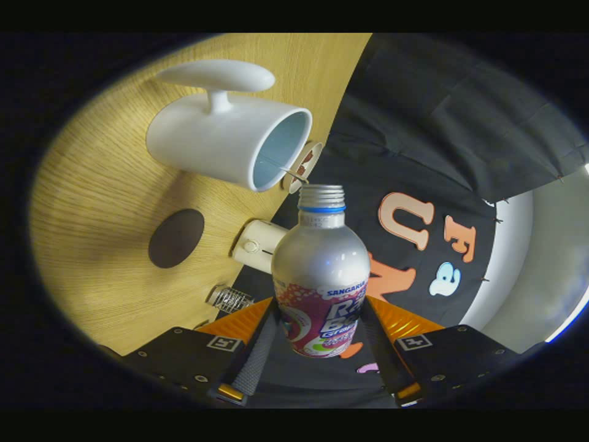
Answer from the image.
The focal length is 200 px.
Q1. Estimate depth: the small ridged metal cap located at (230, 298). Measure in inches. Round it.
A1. 18 inches

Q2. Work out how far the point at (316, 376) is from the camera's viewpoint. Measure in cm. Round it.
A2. 64 centimetres

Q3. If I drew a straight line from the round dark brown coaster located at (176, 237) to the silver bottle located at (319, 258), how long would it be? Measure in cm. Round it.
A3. 19 centimetres

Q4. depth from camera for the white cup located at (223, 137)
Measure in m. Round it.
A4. 0.09 metres

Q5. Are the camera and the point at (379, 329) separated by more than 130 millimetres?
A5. Nope

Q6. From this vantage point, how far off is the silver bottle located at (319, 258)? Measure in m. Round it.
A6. 0.10 metres

